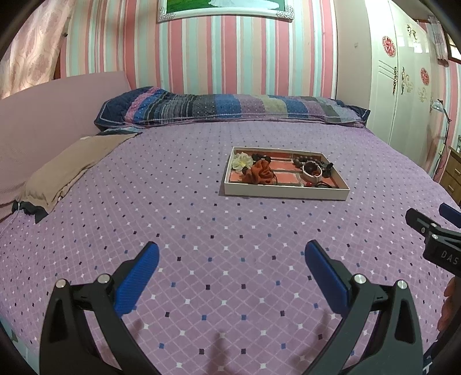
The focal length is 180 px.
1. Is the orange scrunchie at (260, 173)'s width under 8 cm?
Yes.
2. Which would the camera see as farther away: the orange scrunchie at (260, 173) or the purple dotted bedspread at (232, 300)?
The orange scrunchie.
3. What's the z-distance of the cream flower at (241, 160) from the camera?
53.2 cm.
